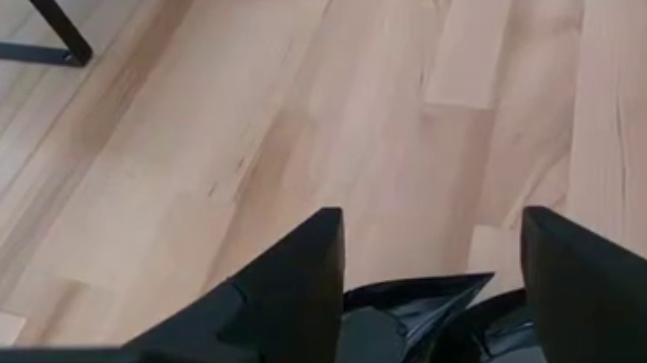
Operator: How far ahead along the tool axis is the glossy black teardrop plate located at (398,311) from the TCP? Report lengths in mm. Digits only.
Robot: 145
